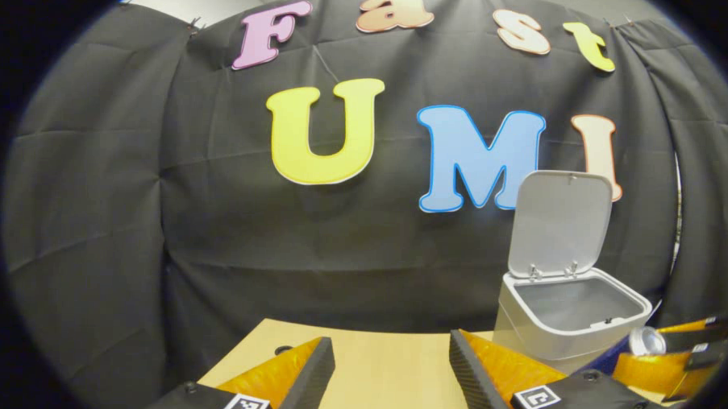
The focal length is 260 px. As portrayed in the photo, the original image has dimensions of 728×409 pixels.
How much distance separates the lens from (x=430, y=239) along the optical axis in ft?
2.20

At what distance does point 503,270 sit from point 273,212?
2.285ft

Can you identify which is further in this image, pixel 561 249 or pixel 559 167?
pixel 559 167

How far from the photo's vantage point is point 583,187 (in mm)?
323

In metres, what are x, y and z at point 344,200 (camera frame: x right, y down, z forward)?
(-0.052, -0.012, 0.695)

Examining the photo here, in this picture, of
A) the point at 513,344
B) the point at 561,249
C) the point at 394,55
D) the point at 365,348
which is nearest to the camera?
the point at 513,344

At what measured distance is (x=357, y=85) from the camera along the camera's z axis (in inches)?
26.27

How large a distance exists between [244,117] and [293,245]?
1.575 feet

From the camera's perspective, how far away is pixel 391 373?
0.46 meters

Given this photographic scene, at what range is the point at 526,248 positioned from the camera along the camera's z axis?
369 millimetres

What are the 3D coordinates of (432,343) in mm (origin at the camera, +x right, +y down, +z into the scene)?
(175, 413, 568)

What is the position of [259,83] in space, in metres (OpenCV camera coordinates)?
(-0.345, -0.451, 0.706)

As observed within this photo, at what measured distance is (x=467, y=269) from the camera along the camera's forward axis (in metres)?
0.66

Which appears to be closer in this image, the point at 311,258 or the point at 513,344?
the point at 513,344

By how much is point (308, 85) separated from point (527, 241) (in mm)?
727

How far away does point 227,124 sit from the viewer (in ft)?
2.37

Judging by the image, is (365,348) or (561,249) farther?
(365,348)

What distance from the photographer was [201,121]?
2.416 feet

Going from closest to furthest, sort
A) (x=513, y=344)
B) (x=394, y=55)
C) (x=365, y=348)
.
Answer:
1. (x=513, y=344)
2. (x=365, y=348)
3. (x=394, y=55)

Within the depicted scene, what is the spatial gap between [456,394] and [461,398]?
0.02 m

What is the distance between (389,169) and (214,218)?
0.58 metres

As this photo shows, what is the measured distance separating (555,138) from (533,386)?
81.6 cm

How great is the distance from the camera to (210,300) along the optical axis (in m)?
0.78
